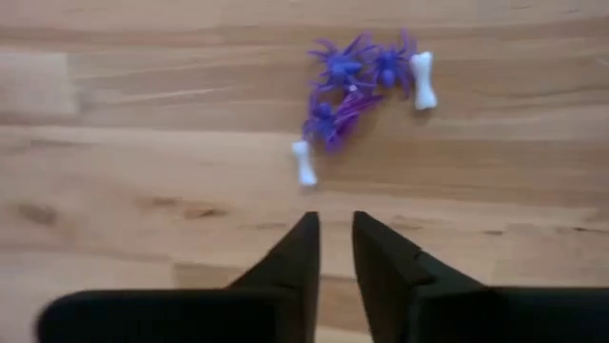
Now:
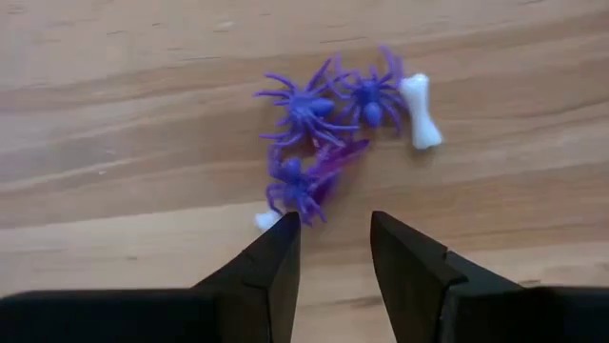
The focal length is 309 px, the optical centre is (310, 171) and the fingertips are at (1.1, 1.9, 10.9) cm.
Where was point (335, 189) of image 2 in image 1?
[353, 129]
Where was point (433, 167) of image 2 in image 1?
[429, 125]
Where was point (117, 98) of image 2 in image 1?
[207, 44]
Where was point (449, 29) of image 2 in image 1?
[454, 21]
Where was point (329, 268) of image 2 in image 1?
[341, 193]
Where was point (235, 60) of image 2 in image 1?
[296, 26]
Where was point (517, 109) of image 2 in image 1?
[499, 89]
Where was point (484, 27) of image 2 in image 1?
[481, 23]
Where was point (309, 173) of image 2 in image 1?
[336, 115]
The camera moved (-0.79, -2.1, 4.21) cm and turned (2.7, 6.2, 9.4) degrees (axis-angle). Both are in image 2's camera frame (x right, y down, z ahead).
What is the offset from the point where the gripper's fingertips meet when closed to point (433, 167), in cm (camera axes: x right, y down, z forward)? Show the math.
Match in image 1: (429, 125)
Lens distortion: small
Without the rotation = (429, 125) rotated by (-2.7, -6.2, -9.4) degrees = (384, 126)
Shift in x = 384 - 433 = -49 px
Pixels from centre = 384 - 310 = 74 px
Depth = (focal length * move right - pixels from centre * move ahead) / shift = (309 * (-0.79) - 74 * 4.21) / (-49) = (-244.11 - 311.54) / (-49) = -555.65 / (-49) = 11.3 cm
Right of the camera = (x - centre x) * depth / focal length = (433 - 310) * 11.3 / 309 = 4.5 cm
Down from the camera = (y - centre y) * depth / focal length = (167 - 171) * 11.3 / 309 = -0.1 cm
Offset = (right, down, depth) - fingertips = (4.5, -0.1, 11.3) - (1.1, 1.9, 10.9) = (3.4, -2.0, 0.4) cm
Between the fingers? maybe
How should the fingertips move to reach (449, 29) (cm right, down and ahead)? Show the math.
Match in image 1: (454, 21)
Lens distortion: small
Without the rotation = (454, 21) rotated by (-2.7, -6.2, -9.4) degrees = (389, 26)
Shift in x = 389 - 449 = -60 px
Pixels from centre = 389 - 310 = 79 px
Depth = (focal length * move right - pixels from centre * move ahead) / shift = (309 * (-0.79) - 79 * 4.21) / (-60) = (-244.11 - 332.59) / (-60) = -576.7 / (-60) = 9.6 cm
Right of the camera = (x - centre x) * depth / focal length = (449 - 310) * 9.6 / 309 = 4.3 cm
Down from the camera = (y - centre y) * depth / focal length = (29 - 171) * 9.6 / 309 = -4.4 cm
Offset = (right, down, depth) - fingertips = (4.3, -4.4, 9.6) - (1.1, 1.9, 10.9) = (3.2, -6.3, -1.3) cm
Between the fingers? no
